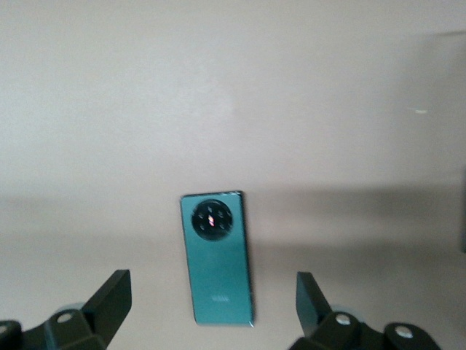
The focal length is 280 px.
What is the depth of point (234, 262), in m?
0.316
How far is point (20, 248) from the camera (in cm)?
36.7
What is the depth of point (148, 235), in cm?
33.8
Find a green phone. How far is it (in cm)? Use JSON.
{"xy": [217, 267], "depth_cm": 32.0}
